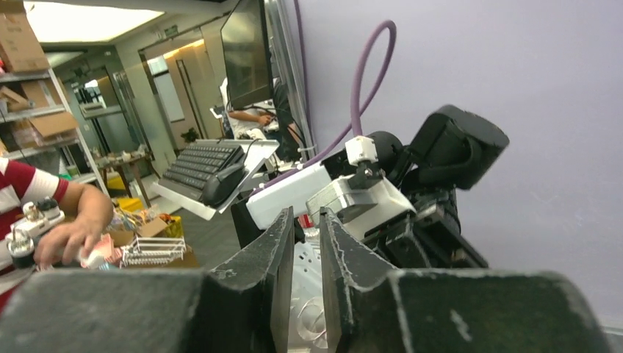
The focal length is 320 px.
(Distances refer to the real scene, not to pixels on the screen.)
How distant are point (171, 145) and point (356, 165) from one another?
5.177 meters

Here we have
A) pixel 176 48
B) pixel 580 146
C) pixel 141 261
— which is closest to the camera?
pixel 580 146

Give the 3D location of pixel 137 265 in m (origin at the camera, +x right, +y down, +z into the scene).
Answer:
(-1.371, 0.702, 2.513)

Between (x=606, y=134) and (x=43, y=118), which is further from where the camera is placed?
(x=43, y=118)

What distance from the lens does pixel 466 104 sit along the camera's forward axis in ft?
1.882

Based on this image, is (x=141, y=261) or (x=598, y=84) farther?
(x=141, y=261)

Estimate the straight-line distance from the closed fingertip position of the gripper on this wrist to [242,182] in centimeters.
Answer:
43.7

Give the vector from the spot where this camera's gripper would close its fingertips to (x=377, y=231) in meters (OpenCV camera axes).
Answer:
(0.056, 0.027, 0.108)

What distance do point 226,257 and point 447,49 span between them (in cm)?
253.4

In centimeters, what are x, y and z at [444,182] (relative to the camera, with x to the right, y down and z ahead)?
(12.1, 0.5, 28.5)

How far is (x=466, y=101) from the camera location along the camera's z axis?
1.875ft

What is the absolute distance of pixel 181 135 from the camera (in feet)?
15.902

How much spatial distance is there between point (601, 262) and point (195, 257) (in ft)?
8.738

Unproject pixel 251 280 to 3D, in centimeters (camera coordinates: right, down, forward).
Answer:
(-1.3, 2.3, 6.9)

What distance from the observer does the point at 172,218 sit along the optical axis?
10.339 ft

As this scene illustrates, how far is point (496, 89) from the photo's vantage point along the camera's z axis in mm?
544

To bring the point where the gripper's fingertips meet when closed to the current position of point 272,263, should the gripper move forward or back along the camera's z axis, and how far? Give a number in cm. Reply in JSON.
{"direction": "back", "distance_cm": 6.6}

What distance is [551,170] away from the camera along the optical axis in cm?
54.9

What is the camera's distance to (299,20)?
2.191 feet

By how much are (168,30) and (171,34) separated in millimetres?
69

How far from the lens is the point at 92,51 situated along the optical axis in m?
4.465

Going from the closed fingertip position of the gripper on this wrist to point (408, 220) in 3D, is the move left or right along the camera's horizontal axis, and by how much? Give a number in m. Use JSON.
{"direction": "right", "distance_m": 0.075}

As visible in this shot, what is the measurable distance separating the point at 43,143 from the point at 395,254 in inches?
134.03

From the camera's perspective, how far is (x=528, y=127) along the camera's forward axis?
54.2cm

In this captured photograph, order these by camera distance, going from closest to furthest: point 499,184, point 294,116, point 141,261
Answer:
point 499,184
point 294,116
point 141,261

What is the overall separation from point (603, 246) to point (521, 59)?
1.176 ft

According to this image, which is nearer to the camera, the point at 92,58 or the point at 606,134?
the point at 606,134
